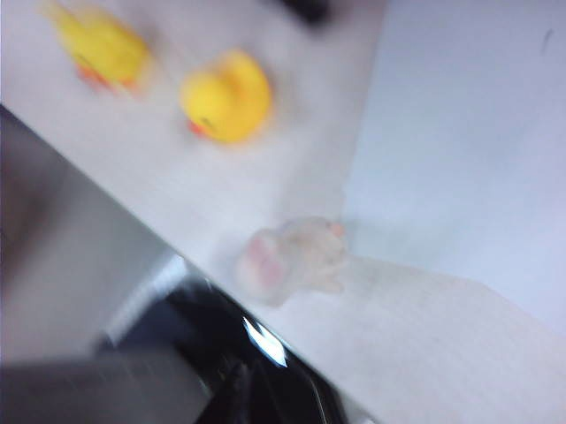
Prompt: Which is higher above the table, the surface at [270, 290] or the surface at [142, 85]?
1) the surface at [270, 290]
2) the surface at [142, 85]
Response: 1

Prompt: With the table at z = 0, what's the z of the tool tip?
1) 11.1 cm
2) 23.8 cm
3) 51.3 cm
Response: 1

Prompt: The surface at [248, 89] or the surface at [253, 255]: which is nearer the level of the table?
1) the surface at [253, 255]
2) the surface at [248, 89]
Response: 2

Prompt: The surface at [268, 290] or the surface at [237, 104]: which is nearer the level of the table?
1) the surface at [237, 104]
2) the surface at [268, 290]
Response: 1

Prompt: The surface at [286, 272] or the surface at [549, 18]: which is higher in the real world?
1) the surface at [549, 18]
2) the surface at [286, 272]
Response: 2

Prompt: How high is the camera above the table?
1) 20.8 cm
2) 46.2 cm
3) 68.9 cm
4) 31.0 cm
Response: 1

